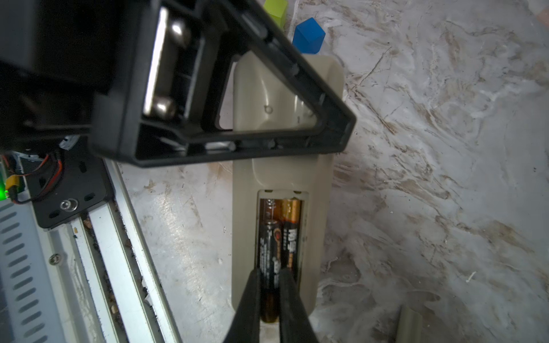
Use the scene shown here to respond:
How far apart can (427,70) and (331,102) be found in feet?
1.083

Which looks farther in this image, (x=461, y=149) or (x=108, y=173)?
(x=461, y=149)

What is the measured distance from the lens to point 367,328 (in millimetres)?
205

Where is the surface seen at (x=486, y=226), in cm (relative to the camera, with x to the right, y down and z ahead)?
(27.2, 6.7, 24.2)

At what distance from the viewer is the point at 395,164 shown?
0.253 meters

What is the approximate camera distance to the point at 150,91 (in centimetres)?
5.6

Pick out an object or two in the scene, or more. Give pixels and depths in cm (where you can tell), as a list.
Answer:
- green block (276, 7)
- remote control (282, 178): 8.7 cm
- blue block (309, 36): 25.6 cm

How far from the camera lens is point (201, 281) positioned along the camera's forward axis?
20.4 centimetres

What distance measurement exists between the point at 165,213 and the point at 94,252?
8.0cm

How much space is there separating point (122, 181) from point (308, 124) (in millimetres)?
237

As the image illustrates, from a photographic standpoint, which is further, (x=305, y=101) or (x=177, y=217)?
(x=177, y=217)

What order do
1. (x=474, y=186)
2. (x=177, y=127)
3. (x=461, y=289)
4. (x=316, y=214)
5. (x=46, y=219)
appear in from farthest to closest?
1. (x=474, y=186)
2. (x=461, y=289)
3. (x=46, y=219)
4. (x=316, y=214)
5. (x=177, y=127)

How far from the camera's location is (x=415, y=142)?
26.3 centimetres

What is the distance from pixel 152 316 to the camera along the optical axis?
0.195 meters

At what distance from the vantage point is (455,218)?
24.1 centimetres

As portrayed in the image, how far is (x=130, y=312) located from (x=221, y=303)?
9.0 centimetres

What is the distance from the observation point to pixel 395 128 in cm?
26.6

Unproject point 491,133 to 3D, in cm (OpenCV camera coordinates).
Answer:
(31.7, -4.8, 27.6)
